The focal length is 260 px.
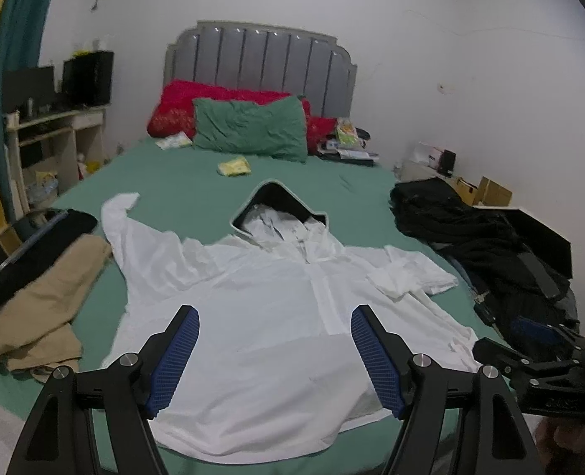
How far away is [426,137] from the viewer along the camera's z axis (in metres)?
2.226

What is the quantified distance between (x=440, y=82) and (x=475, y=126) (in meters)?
0.558

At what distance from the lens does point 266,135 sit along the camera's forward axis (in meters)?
1.227

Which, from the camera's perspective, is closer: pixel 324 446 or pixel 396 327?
pixel 324 446

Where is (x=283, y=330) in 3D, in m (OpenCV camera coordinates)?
(-0.011, 0.134, 0.356)

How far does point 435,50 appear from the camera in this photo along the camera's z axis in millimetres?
1737

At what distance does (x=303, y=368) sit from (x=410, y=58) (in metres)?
2.575

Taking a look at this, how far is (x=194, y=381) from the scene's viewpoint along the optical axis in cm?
25.5

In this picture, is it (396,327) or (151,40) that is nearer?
(396,327)

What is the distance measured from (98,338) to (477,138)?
2.909 metres

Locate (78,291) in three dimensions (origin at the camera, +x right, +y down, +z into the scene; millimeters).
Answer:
(-343, 87, 306)

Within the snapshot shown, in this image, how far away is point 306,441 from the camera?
20.7cm

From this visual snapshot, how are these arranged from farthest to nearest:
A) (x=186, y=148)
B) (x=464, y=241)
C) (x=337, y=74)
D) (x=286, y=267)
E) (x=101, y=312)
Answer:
(x=337, y=74) > (x=186, y=148) > (x=464, y=241) > (x=286, y=267) > (x=101, y=312)

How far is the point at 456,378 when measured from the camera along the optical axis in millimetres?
68

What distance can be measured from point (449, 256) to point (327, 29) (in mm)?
1929

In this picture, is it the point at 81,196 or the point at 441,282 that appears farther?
the point at 81,196

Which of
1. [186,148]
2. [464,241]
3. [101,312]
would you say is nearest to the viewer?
[101,312]

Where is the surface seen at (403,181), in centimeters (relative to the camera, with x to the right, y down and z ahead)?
(108.5, -54.6, 232.3)

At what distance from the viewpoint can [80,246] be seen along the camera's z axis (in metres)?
0.345

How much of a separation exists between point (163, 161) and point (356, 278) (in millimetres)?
947

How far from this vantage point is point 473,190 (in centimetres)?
173.8

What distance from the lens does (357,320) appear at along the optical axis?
10.9 centimetres

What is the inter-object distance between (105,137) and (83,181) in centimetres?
131.6
